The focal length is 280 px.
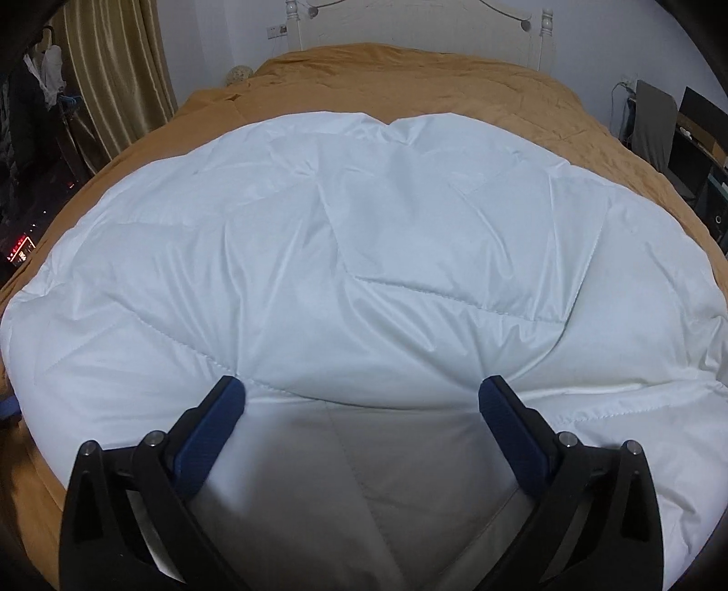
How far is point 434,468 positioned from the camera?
10.0 centimetres

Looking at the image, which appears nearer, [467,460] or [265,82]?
[467,460]

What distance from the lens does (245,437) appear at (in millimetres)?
102

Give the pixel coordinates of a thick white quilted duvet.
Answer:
(364, 237)

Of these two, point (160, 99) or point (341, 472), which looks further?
point (160, 99)

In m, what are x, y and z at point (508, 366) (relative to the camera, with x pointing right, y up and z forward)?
(0.068, -0.031, 0.114)

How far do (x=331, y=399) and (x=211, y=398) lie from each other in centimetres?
5.1

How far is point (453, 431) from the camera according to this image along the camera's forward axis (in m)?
0.107

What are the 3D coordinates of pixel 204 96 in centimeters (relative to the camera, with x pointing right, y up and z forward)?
(-54.1, 70.6, 66.6)

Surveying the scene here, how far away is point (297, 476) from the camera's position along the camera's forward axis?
0.098 m

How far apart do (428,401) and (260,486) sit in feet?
0.264

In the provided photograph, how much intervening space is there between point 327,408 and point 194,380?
0.221 ft

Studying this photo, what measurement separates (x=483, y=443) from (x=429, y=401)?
0.031m

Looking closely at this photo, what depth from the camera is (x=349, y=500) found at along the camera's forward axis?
0.093m

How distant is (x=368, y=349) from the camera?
116mm

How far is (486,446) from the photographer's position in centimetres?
9.9

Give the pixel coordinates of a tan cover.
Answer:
(409, 77)

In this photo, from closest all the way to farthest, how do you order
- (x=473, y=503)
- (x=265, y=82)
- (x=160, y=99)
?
(x=473, y=503) < (x=265, y=82) < (x=160, y=99)

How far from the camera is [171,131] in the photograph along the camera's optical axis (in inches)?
21.55

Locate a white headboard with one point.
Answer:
(409, 22)
